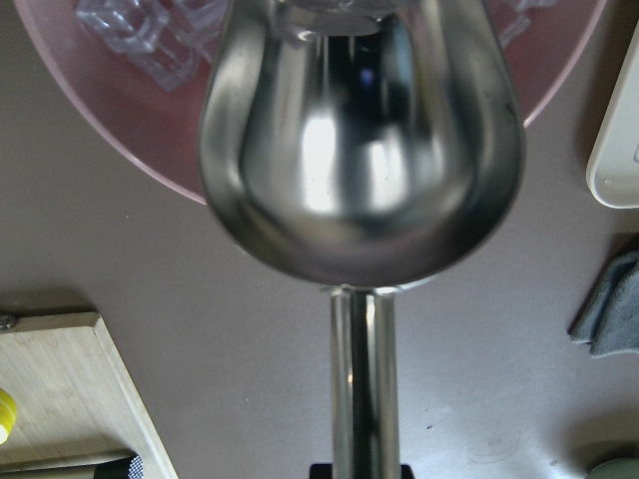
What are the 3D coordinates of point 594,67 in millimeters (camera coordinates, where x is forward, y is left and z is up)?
(271, -161, 101)

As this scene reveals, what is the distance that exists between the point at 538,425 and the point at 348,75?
0.503 metres

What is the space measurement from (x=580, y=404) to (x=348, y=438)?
1.583 feet

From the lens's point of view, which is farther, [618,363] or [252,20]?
[618,363]

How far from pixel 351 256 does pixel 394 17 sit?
60mm

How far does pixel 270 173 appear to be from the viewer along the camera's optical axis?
119 millimetres

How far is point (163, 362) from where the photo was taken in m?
0.389

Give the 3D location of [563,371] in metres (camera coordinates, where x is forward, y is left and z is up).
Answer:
(0.441, -0.233, -0.128)

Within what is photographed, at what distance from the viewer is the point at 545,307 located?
1.272 ft

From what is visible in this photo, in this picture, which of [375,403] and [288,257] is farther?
[288,257]

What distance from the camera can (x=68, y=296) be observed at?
0.340 meters

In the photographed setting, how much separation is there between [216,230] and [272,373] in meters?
0.159

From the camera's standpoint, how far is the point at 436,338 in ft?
1.311

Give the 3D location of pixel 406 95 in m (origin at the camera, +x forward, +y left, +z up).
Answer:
(0.115, -0.021, 0.036)

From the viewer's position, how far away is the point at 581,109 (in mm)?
286

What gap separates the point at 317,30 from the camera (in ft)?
0.373

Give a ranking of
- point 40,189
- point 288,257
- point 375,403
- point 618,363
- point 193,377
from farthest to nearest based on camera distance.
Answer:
1. point 618,363
2. point 193,377
3. point 40,189
4. point 288,257
5. point 375,403

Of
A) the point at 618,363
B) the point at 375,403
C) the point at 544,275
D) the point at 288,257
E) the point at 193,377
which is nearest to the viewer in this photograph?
the point at 375,403

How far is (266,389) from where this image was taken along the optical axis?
421mm

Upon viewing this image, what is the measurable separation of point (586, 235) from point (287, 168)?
308 mm

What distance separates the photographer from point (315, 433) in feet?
1.536

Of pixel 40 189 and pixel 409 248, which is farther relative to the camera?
pixel 40 189

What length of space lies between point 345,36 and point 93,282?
0.956ft
